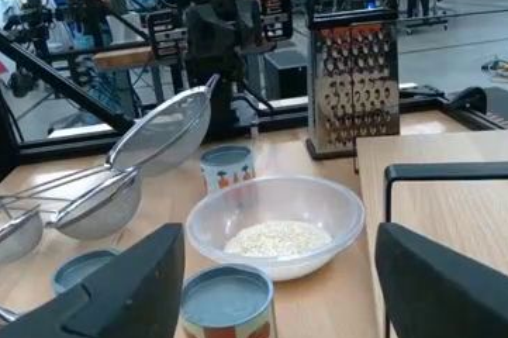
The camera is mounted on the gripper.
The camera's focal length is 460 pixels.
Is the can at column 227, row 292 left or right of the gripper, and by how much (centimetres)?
left: 2.2 centimetres

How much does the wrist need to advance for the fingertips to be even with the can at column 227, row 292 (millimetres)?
160 millimetres

